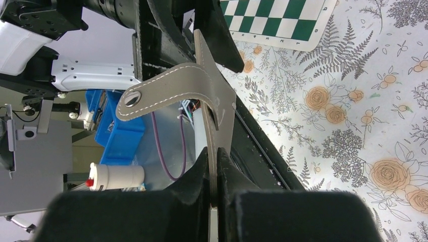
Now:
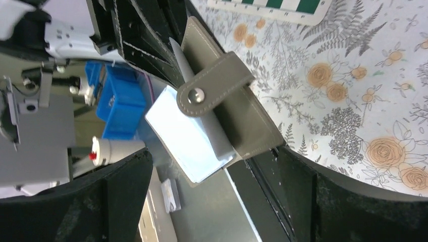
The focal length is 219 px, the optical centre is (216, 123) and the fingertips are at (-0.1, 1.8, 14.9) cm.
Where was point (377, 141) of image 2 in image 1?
[380, 163]
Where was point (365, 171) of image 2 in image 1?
[371, 194]
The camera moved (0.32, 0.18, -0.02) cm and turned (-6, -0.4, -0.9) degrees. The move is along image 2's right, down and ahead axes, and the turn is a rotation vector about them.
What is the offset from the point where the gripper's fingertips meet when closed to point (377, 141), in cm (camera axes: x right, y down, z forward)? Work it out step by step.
Match in image 1: (380, 163)
Lens distortion: small
Corrected for the turn = (380, 163) rotated by (6, 0.4, 0.9) degrees = (380, 142)
Shift in x = 380 - 377 = 3 px, too small to triangulate
Estimated depth ≈ 29.3 cm
Right of the camera ≈ 21.9 cm
Down from the camera ≈ 2.4 cm
From the fingertips = (right, down, depth) - fingertips = (21.9, 2.4, 29.3) - (-0.1, 1.8, 14.9) = (22.0, 0.6, 14.4) cm
Between the fingers? no
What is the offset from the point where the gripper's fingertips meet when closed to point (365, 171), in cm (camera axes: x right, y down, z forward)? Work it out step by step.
Match in image 1: (371, 194)
Lens distortion: small
Corrected for the turn = (371, 194) rotated by (6, 0.4, 0.9) degrees = (368, 172)
Shift in x = 368 - 365 = 3 px, too small to triangulate
Estimated depth ≈ 30.1 cm
Right of the camera ≈ 20.8 cm
Down from the camera ≈ 6.7 cm
From the fingertips = (right, down, depth) - fingertips = (20.8, 6.7, 30.1) - (-0.1, 1.8, 14.9) = (20.9, 4.9, 15.2) cm
Between the fingers? no
